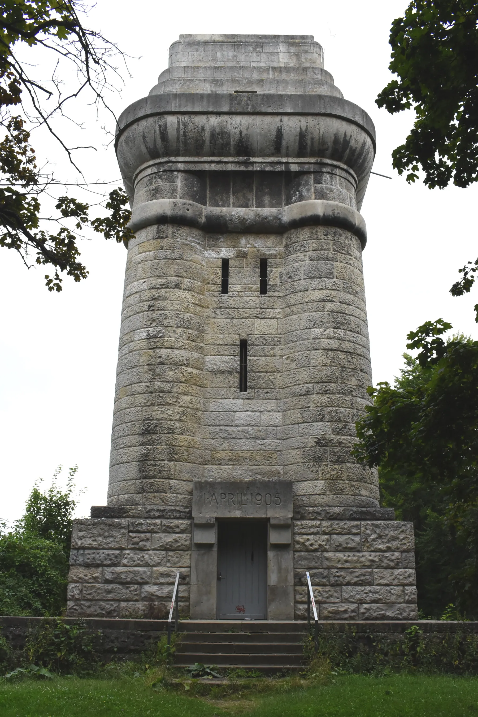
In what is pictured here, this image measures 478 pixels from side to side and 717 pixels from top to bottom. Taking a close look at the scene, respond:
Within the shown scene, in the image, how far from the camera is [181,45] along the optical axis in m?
17.6

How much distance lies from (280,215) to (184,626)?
8.43 meters

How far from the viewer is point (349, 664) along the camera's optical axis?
1145 centimetres

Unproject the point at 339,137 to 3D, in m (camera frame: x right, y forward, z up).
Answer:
(2.15, 16.14, 4.73)

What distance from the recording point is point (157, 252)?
15531 mm

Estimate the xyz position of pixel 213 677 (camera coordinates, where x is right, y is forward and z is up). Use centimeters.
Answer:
(-37, 1101, -465)

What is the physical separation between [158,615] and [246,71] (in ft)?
38.9

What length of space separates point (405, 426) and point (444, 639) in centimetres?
409

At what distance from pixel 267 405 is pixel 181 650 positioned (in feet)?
16.4

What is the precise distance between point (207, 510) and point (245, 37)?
1112 cm

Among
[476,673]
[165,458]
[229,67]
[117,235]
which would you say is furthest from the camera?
[229,67]

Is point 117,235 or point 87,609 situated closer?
point 117,235

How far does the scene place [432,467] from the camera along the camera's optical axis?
986 cm

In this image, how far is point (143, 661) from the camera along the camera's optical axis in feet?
37.7

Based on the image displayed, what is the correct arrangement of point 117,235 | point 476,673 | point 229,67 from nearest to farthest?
point 117,235
point 476,673
point 229,67

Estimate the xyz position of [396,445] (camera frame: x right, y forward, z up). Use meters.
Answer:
(2.12, 10.12, -1.17)

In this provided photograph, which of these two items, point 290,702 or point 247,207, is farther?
point 247,207

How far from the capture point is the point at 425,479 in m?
9.86

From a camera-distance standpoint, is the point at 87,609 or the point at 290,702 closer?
the point at 290,702

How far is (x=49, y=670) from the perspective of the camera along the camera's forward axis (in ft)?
37.3

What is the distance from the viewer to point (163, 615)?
514 inches

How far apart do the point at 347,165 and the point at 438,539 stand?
16.6 metres

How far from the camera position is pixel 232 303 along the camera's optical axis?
1559 centimetres
